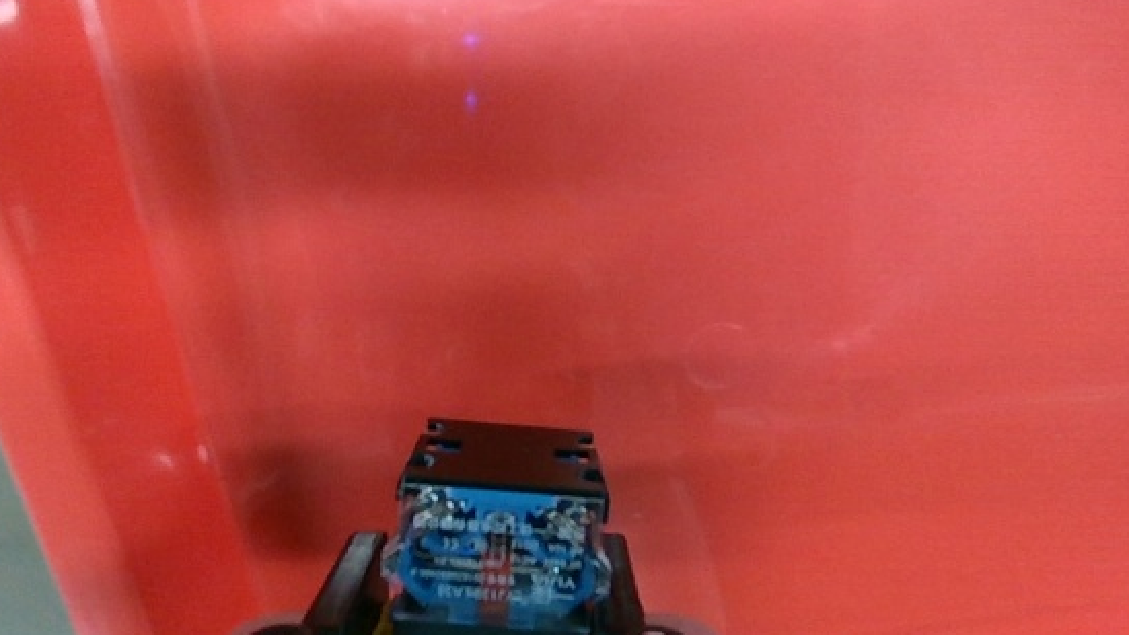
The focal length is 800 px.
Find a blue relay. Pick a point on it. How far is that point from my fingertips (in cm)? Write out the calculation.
Where the fingertips would meet: at (484, 579), depth ≈ 16.4 cm
Blue relay: at (502, 504), depth ≈ 12.6 cm
Ahead = object depth - fingertip depth = 12.6 - 16.4 = -3.8 cm
Right of the fingertips ≈ 0.5 cm
Down from the fingertips ≈ -2.6 cm
Straight-line distance = sqrt(ahead^2 + right^2 + down^2) = sqrt((-3.8)^2 + 0.5^2 + (-2.6)^2) = 4.6 cm
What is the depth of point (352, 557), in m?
0.147
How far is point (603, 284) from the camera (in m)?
0.168
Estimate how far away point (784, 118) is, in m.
0.159
